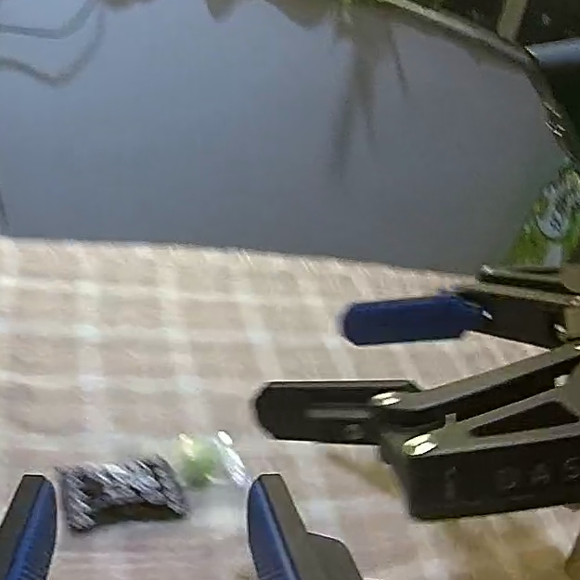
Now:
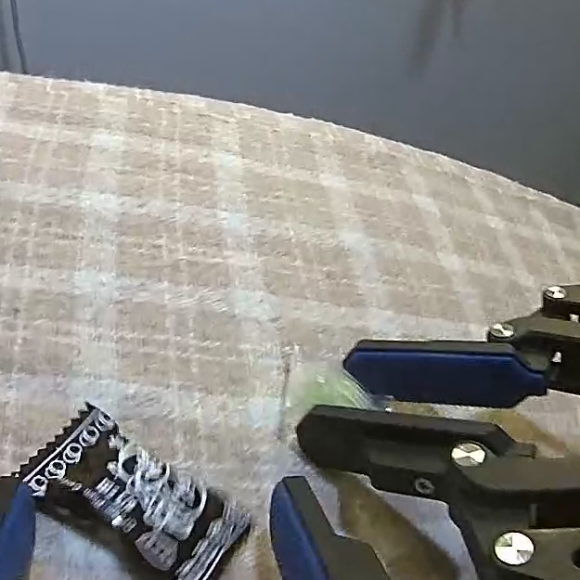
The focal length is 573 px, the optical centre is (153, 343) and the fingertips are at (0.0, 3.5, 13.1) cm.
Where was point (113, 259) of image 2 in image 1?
[101, 366]
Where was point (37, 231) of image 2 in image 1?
[50, 351]
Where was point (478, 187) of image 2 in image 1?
[361, 282]
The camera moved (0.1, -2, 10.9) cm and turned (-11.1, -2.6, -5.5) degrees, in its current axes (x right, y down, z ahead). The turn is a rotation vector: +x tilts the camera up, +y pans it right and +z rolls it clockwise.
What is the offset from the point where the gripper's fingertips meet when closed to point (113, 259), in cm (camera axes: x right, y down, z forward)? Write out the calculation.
In image 1: (101, 366)
Lens distortion: small
Corrected for the turn = (101, 366) rotated by (11.1, 2.6, 5.5) degrees = (130, 251)
Parallax in x = 130 - 113 = 17 px
Pixels from centre = 130 - 153 = -23 px
Depth = (focal length * move right - pixels from centre * move ahead) / parallax = (573 * 0.1 - (-23) * 10.9) / 17 = (57.3 - (-250.7)) / 17 = 308 / 17 = 18.1 cm
Right of the camera = (x - centre x) * depth / focal length = (113 - 153) * 18.1 / 573 = -1.3 cm
Down from the camera = (y - centre y) * depth / focal length = (259 - 343) * 18.1 / 573 = -2.7 cm
Offset = (right, down, depth) - fingertips = (-1.3, -2.7, 18.1) - (0.0, 3.5, 13.1) = (-1.3, -6.2, 5.0) cm
Would the fingertips close on that exact spot? no
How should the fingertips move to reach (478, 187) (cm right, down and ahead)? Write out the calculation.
In image 1: (361, 282)
Lens distortion: too large to triangulate
Depth ≈ 26.6 cm
Right of the camera ≈ 17.7 cm
Down from the camera ≈ -8.4 cm
Offset = (right, down, depth) - fingertips = (17.7, -8.4, 26.6) - (0.0, 3.5, 13.1) = (17.7, -11.9, 13.5) cm
Would the fingertips close on that exact spot? no
